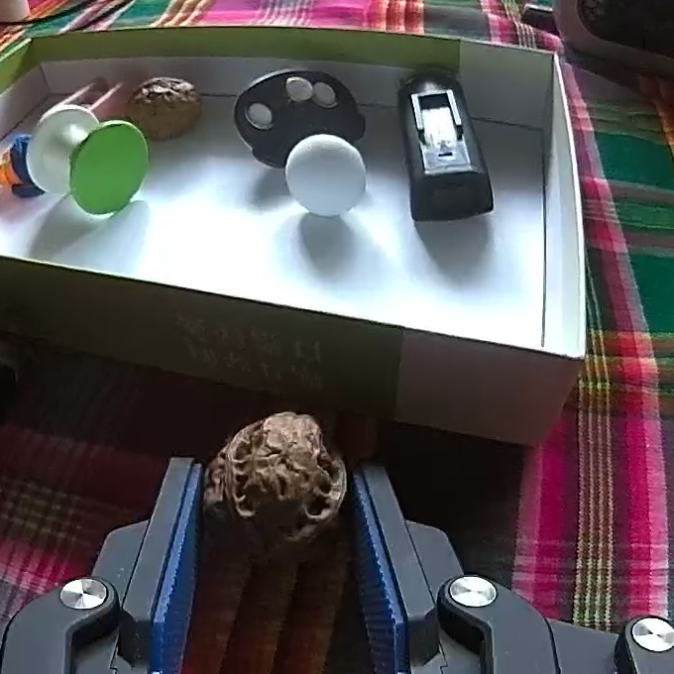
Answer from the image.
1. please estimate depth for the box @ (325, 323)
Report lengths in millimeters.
approximately 124 mm
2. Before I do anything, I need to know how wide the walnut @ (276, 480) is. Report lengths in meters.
approximately 0.025 m
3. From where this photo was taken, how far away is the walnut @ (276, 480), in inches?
approximately 4.1 in
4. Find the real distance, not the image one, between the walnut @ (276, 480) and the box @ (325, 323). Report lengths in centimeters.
approximately 3.6 cm
